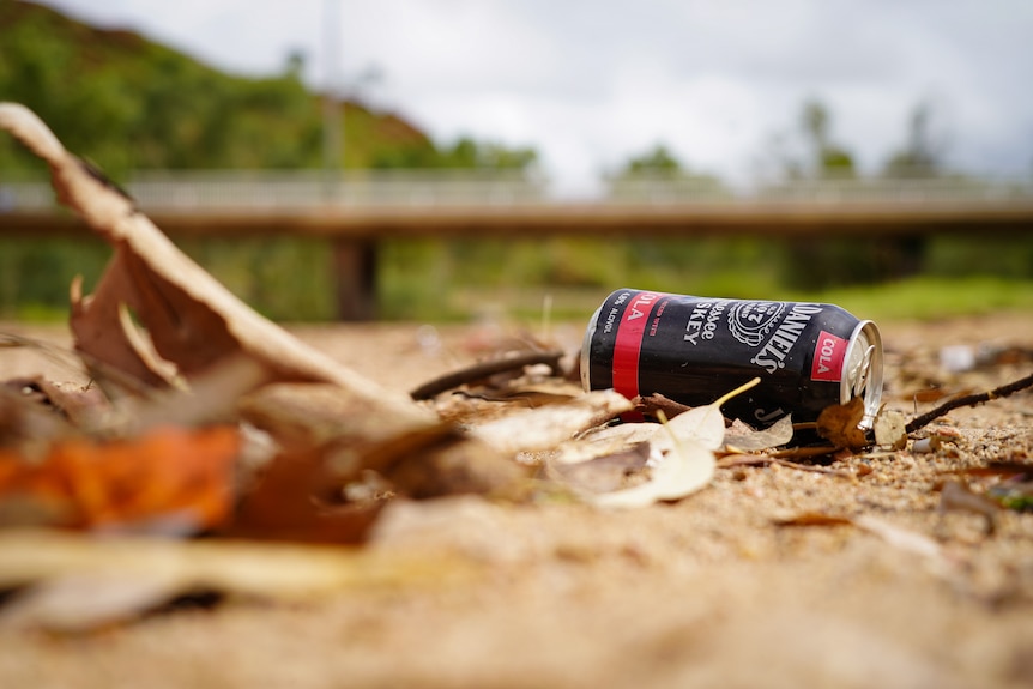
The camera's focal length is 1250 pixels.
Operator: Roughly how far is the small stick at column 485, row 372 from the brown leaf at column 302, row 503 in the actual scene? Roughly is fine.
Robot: 25 centimeters
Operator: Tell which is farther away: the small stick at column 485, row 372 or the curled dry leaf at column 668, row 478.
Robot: The small stick
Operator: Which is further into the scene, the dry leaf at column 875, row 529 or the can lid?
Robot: The can lid
